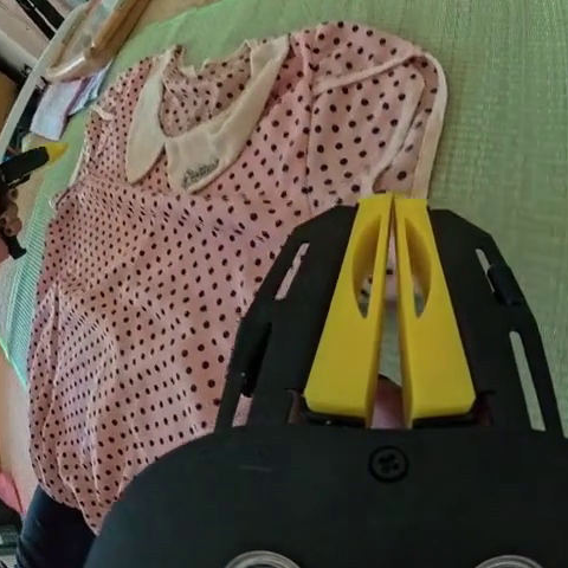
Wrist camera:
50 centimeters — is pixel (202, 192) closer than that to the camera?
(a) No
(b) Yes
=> b
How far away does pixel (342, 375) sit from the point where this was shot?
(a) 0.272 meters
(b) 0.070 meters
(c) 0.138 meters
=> b
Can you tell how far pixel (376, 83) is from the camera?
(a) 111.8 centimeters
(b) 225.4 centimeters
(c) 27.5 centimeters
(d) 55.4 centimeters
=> c
